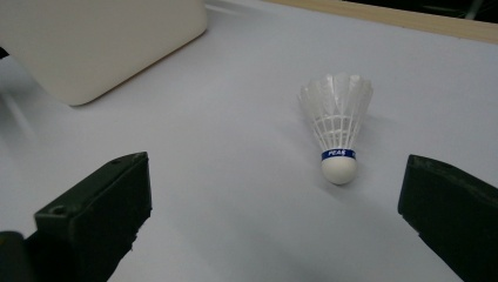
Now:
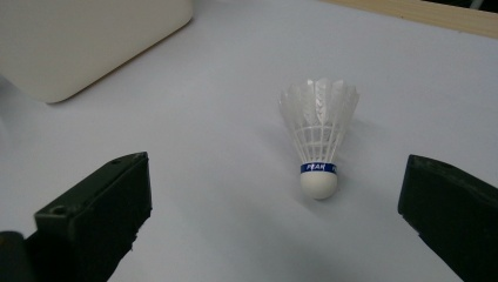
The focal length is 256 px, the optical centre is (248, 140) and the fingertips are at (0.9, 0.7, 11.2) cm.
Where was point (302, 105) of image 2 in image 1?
[322, 96]
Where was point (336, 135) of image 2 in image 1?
[354, 124]
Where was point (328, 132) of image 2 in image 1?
[347, 121]
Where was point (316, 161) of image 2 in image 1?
[336, 148]
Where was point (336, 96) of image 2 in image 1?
[354, 89]
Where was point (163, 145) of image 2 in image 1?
[182, 142]
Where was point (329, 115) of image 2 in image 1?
[347, 106]
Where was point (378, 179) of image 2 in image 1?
[393, 167]
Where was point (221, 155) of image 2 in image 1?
[241, 149]
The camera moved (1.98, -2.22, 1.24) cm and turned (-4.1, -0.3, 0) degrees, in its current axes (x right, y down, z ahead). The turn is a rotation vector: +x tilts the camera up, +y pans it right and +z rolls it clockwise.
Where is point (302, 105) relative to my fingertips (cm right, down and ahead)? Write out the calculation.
In image 1: (322, 96)
Lens distortion: small
With the camera's turn undone = (322, 96) rotated by (4.1, 0.3, 0) degrees = (325, 77)
Disparity in y = 77 - 105 = -28 px
Pixels from centre = 77 - 140 = -63 px
Depth = (focal length * move down - pixels from centre * move ahead) / disparity = (256 * (-2.22) - (-63) * 1.24) / (-28) = (-568.32 - (-78.12)) / (-28) = -490.2 / (-28) = 17.5 cm
Right of the camera = (x - centre x) * depth / focal length = (302 - 248) * 17.5 / 256 = 3.7 cm
Down from the camera = (y - centre y) * depth / focal length = (105 - 140) * 17.5 / 256 = -2.4 cm
Offset = (right, down, depth) - fingertips = (3.7, -2.4, 17.5) - (0.9, 0.7, 11.2) = (2.8, -3.1, 6.3) cm
Would the fingertips close on that exact spot? no
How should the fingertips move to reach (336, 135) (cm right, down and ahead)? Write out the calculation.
In image 1: (354, 124)
Lens distortion: small
With the camera's turn undone = (354, 124) rotated by (4.1, 0.3, 0) degrees = (356, 105)
Disparity in y = 105 - 135 = -30 px
Pixels from centre = 105 - 140 = -35 px
Depth = (focal length * move down - pixels from centre * move ahead) / disparity = (256 * (-2.22) - (-35) * 1.24) / (-30) = (-568.32 - (-43.4)) / (-30) = -524.92 / (-30) = 17.5 cm
Right of the camera = (x - centre x) * depth / focal length = (336 - 248) * 17.5 / 256 = 6.0 cm
Down from the camera = (y - centre y) * depth / focal length = (135 - 140) * 17.5 / 256 = -0.3 cm
Offset = (right, down, depth) - fingertips = (6.0, -0.3, 17.5) - (0.9, 0.7, 11.2) = (5.1, -1.0, 6.3) cm
Would the fingertips close on that exact spot? no
